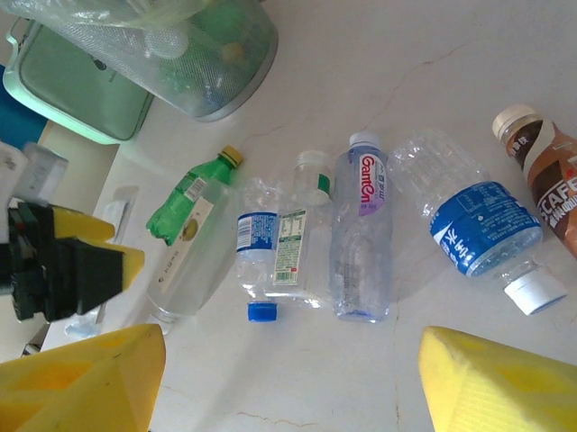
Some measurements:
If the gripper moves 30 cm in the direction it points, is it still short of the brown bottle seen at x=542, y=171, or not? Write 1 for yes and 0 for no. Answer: 0
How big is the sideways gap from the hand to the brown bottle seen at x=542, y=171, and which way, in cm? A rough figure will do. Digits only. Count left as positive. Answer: -18
